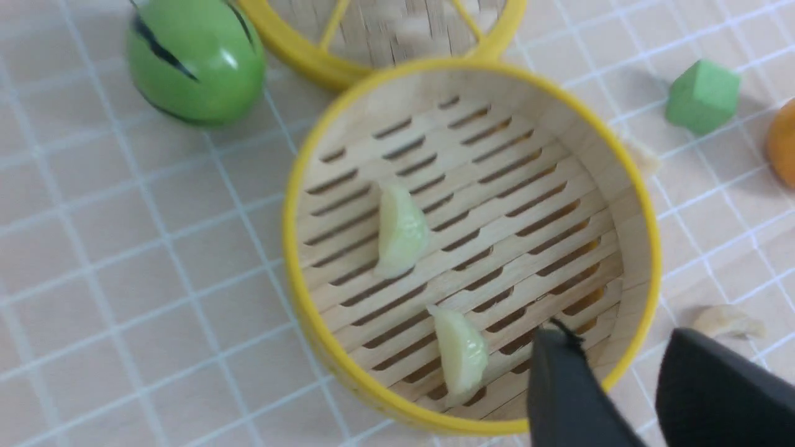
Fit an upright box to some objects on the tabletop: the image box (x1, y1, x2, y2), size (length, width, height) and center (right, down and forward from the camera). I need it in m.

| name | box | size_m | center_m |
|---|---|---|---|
| green block | [666, 60, 740, 135] | [0.039, 0.039, 0.035] | [0.223, -0.092, 0.420] |

